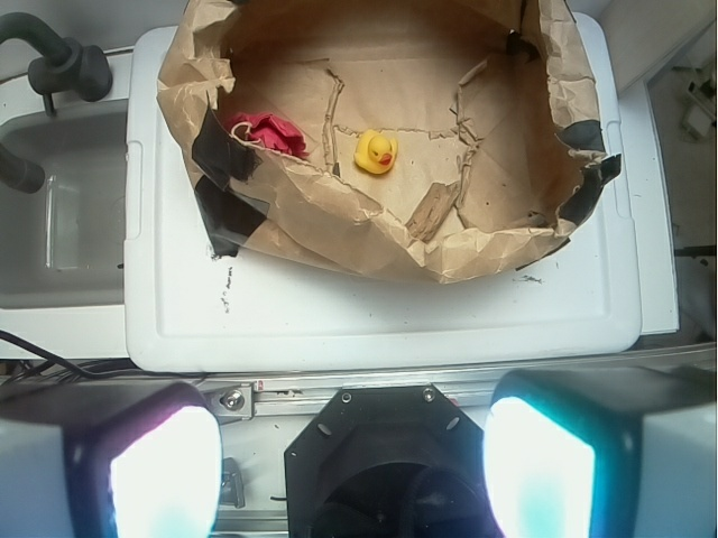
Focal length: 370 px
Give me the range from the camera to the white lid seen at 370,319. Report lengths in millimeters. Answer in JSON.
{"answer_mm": 286}

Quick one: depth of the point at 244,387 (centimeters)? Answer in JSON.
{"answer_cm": 28.0}

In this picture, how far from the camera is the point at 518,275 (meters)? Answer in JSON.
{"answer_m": 0.289}

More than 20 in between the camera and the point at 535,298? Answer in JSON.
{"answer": false}

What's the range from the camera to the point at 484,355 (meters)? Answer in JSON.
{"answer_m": 0.283}

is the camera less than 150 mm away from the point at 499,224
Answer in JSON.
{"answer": false}

